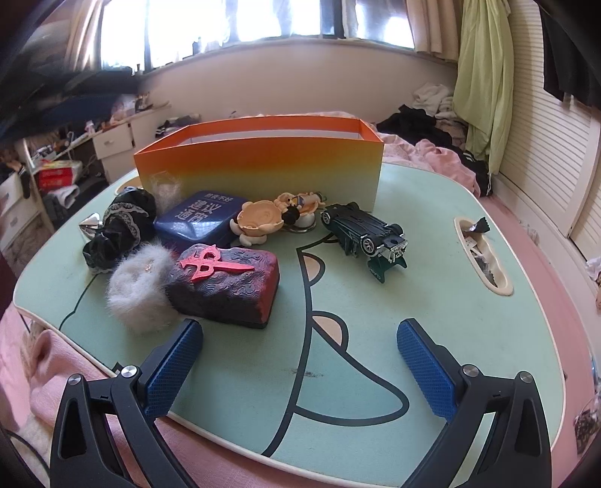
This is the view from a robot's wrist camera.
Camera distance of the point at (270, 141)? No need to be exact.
The point at (270, 141) is at a depth of 18 centimetres.
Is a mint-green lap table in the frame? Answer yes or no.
Yes
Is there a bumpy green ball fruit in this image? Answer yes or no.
No
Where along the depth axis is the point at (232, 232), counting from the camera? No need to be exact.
From where the picture was taken, the point at (232, 232) is about 18 centimetres away.
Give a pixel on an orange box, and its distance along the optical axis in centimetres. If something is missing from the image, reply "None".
(259, 164), 20 centimetres
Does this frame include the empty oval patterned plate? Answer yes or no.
No
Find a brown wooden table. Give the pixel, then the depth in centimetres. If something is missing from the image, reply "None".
None
